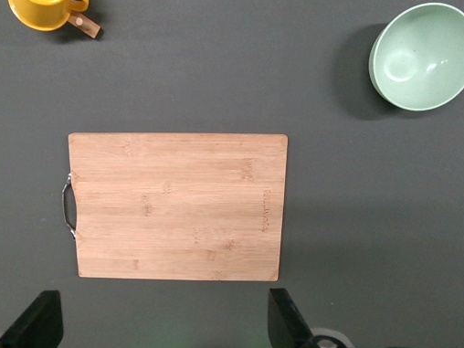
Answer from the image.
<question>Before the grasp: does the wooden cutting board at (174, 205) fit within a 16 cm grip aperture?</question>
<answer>No</answer>
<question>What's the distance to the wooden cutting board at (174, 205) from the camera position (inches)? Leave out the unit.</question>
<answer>21.9</answer>
